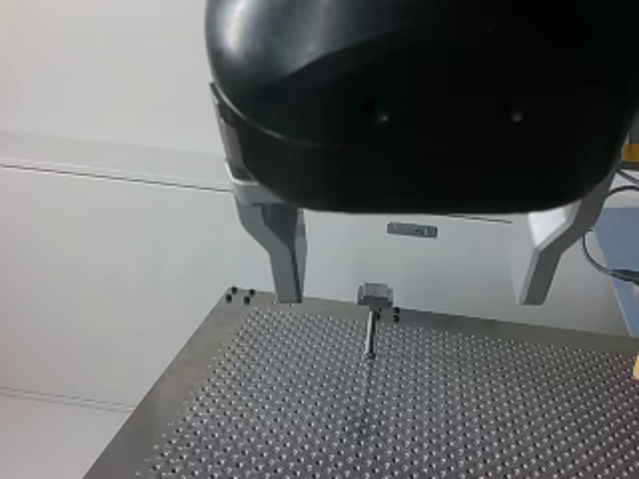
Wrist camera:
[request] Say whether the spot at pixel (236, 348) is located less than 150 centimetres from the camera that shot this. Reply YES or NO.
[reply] YES
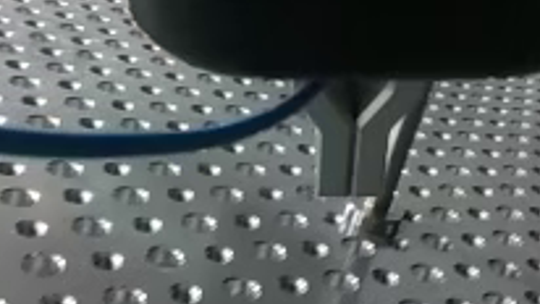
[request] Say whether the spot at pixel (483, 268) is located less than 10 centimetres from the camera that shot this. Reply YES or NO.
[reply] NO
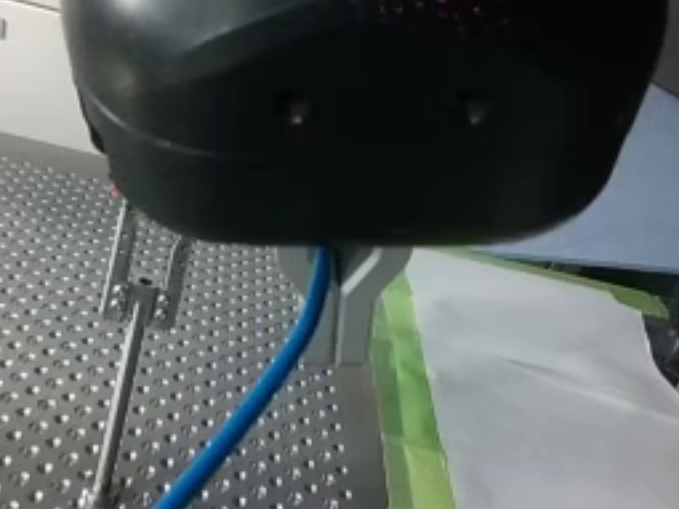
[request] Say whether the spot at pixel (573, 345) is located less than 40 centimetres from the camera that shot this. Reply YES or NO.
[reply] NO
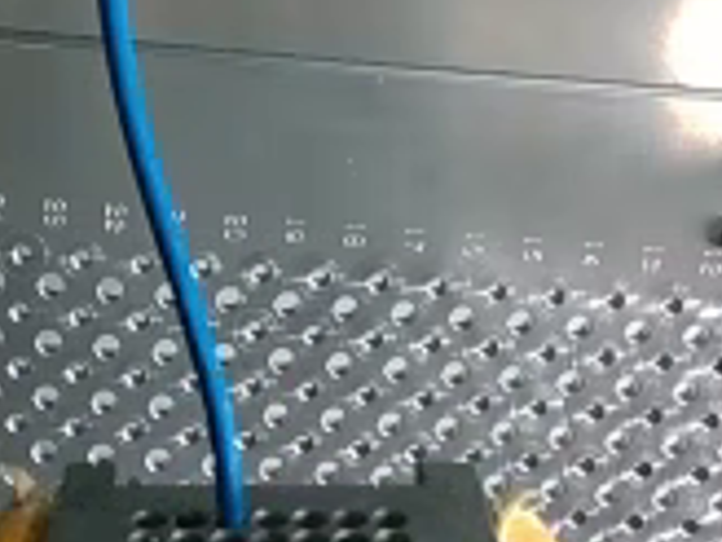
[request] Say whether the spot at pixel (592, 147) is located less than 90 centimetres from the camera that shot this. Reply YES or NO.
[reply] YES
